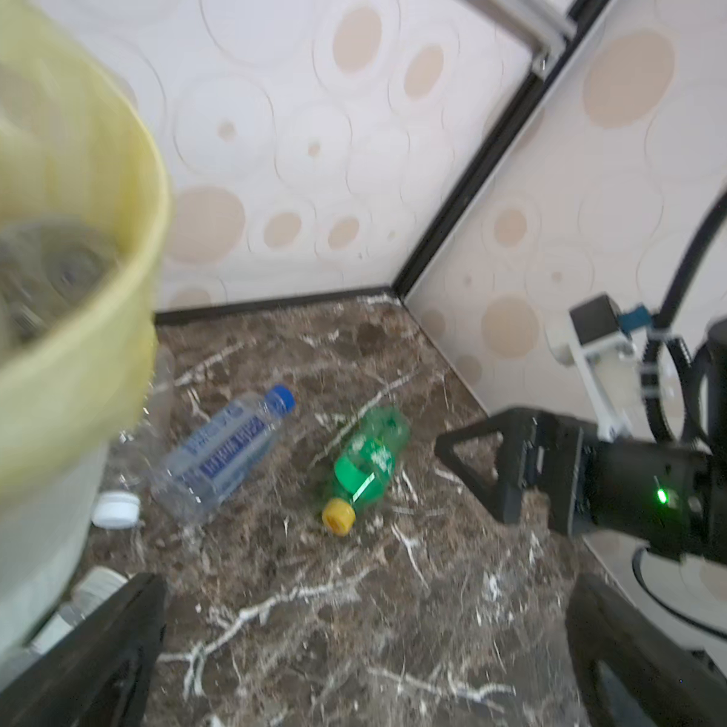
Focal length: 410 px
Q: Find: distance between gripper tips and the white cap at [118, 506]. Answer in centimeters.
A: 31.0 cm.
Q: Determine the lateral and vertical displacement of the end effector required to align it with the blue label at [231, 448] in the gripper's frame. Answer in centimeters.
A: Left 11.9 cm / down 14.4 cm.
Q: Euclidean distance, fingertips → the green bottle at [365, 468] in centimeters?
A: 34.6 cm.
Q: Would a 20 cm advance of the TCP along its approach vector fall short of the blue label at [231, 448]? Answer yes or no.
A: Yes.
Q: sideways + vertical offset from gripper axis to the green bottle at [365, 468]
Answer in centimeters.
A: Right 0.3 cm / down 20.1 cm.
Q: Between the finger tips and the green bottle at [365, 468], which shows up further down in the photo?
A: The finger tips.
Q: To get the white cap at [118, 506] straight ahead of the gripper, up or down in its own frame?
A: Down.
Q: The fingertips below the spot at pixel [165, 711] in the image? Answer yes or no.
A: No.
